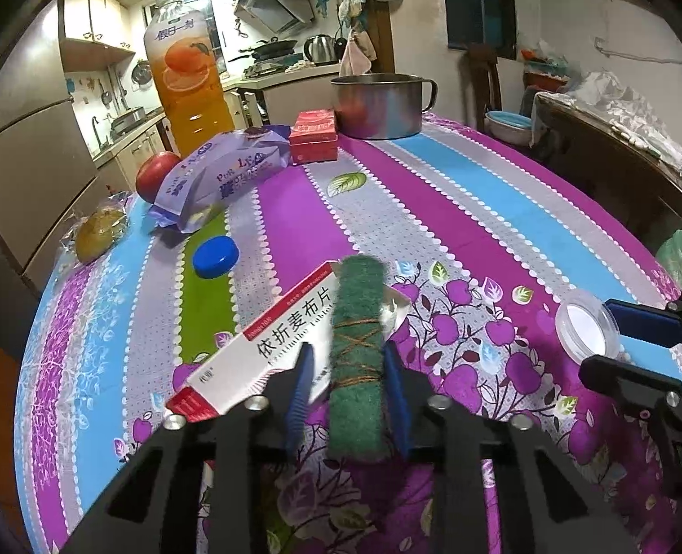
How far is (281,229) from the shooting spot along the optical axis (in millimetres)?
229

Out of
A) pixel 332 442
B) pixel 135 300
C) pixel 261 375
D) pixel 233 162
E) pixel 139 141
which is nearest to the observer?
pixel 332 442

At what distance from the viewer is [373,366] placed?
0.105m

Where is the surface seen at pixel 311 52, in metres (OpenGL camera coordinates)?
(-0.185, 1.310, -1.201)

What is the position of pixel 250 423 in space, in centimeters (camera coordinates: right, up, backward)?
(-2.6, -4.1, -6.7)

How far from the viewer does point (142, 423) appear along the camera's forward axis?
0.122 metres

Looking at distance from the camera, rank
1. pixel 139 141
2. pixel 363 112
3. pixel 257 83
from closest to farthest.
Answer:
pixel 363 112
pixel 257 83
pixel 139 141

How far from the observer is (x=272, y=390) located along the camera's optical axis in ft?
0.286

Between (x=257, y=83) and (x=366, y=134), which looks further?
(x=257, y=83)

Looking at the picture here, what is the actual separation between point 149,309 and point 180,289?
0.034m

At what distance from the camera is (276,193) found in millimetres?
273

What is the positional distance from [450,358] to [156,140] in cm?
240.0

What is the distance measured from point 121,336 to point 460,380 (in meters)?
0.248

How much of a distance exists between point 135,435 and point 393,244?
225 mm

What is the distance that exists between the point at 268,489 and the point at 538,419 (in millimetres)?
139

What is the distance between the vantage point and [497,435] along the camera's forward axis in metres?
0.060

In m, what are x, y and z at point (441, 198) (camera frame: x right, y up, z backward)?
(0.092, 0.074, -0.236)

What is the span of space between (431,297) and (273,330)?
0.096 m

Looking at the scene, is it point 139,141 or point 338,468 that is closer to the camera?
point 338,468

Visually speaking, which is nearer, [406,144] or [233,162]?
[233,162]

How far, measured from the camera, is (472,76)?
1089 mm

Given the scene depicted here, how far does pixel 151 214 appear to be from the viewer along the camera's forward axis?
0.243 metres

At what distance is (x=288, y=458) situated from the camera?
2.48 inches
